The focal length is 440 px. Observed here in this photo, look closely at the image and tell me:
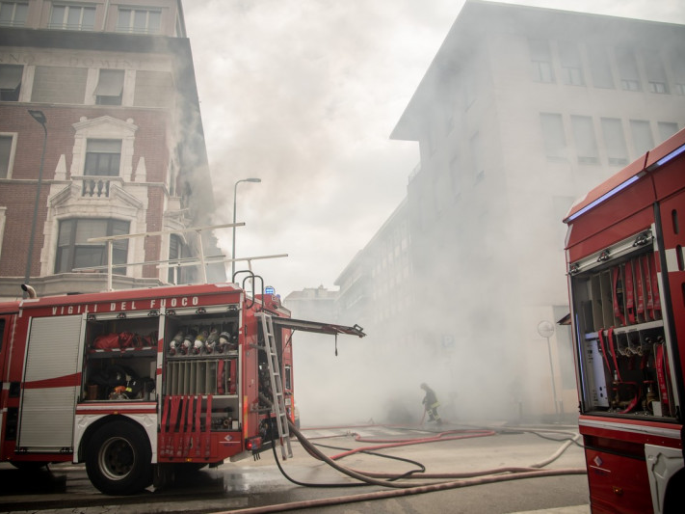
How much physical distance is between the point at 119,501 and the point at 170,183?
12.8 m

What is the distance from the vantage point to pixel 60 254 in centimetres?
1415

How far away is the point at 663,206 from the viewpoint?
259cm

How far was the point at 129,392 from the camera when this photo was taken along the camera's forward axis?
541cm

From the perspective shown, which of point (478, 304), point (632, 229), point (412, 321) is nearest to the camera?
point (632, 229)

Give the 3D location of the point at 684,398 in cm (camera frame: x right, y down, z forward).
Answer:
(180, 75, 234)

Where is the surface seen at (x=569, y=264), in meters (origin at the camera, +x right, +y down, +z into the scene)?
(1.82, 0.06, 3.56)

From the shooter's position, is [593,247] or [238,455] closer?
[593,247]

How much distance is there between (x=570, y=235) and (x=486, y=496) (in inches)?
107

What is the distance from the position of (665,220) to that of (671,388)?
95 cm

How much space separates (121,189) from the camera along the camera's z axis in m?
14.5

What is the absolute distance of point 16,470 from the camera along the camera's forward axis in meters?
7.18

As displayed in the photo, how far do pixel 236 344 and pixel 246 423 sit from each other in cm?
89

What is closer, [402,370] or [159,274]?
[159,274]

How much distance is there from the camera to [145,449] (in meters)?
5.00

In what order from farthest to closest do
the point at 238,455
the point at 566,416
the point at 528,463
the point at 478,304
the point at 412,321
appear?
1. the point at 412,321
2. the point at 478,304
3. the point at 566,416
4. the point at 528,463
5. the point at 238,455

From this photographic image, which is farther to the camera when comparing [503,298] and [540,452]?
[503,298]

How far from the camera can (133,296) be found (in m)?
5.47

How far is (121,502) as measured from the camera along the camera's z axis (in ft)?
15.4

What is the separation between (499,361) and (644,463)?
12168 mm

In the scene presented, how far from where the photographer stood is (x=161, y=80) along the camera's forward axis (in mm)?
15591

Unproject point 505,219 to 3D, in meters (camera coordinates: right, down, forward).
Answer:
(5.14, -1.18, 13.99)

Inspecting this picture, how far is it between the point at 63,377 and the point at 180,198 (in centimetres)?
1165
